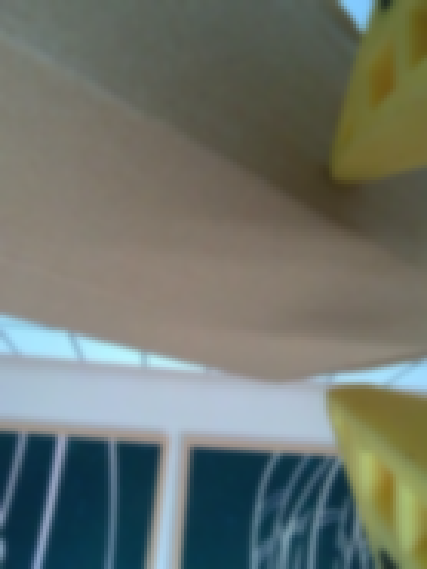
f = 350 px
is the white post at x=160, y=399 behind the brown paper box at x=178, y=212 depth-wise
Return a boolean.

True

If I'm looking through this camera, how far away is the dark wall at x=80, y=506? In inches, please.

18.2 inches.

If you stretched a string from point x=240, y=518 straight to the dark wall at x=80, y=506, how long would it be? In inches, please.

8.4 inches.

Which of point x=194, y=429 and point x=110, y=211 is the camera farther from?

Point x=194, y=429.

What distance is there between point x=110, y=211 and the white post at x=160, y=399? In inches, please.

19.4 inches.

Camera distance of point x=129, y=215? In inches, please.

4.1 inches.

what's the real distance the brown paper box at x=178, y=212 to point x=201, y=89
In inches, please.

1.3 inches.

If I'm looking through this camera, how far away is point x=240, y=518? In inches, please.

18.6 inches.

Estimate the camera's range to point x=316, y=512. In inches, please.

19.1 inches.

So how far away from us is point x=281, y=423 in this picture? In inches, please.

21.6 inches.

